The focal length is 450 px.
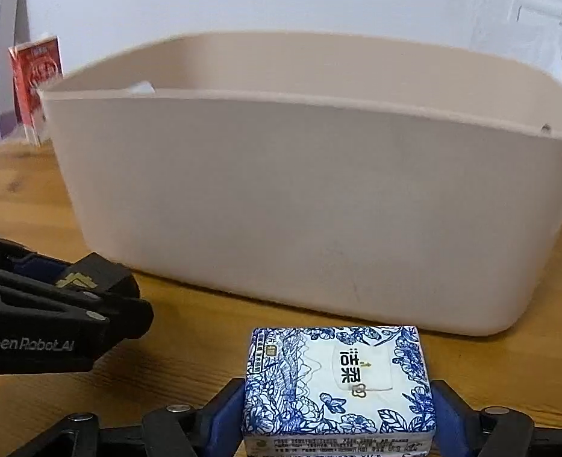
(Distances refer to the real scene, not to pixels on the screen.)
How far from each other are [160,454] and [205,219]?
0.134 m

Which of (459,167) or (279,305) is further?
(279,305)

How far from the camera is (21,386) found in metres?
0.197

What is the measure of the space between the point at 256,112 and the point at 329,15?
455 millimetres

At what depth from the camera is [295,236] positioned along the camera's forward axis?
192 millimetres

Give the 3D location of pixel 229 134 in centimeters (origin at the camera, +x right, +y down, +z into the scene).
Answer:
(-2.0, -3.6, 17.0)

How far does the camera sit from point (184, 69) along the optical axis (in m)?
0.358

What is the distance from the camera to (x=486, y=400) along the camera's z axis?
0.181 metres

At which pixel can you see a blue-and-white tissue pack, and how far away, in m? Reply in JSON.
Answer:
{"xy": [337, 387], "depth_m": 0.124}

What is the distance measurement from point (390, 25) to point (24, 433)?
1.838 ft

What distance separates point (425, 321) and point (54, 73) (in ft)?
1.667

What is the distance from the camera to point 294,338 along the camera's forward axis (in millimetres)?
140

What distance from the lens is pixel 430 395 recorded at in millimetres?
118

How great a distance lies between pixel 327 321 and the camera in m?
0.228

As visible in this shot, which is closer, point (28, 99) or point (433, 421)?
point (433, 421)

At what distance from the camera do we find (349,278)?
20.0cm

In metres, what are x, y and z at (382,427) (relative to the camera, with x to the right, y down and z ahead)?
(0.027, 0.054, 0.112)
